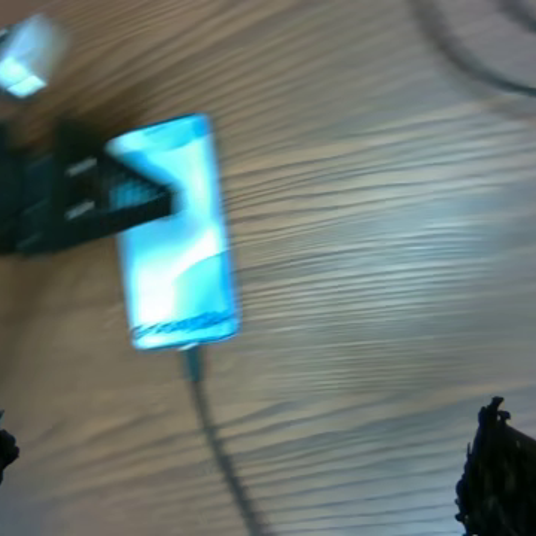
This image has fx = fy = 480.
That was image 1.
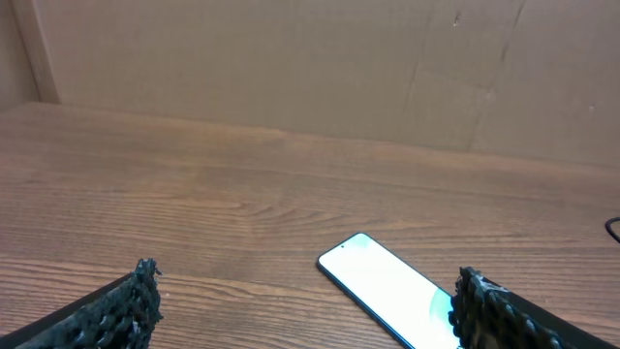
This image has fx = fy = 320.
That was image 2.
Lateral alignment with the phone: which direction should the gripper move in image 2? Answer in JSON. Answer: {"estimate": "right"}
